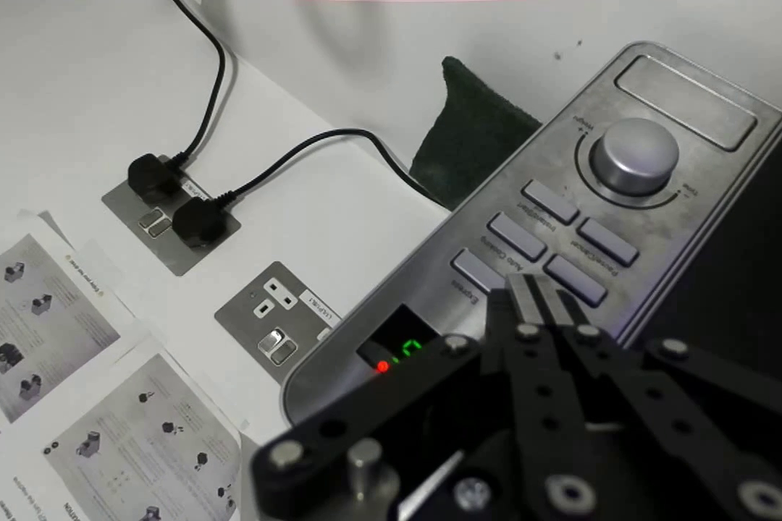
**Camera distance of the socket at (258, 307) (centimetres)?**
It's roughly 51 centimetres from the lens.

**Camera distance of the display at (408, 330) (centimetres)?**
It's roughly 17 centimetres from the lens.

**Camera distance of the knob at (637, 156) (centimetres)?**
It's roughly 20 centimetres from the lens.

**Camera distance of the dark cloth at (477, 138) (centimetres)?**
It's roughly 39 centimetres from the lens.

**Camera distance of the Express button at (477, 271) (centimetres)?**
It's roughly 18 centimetres from the lens.

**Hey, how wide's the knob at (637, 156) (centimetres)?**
Looks like 3 centimetres.

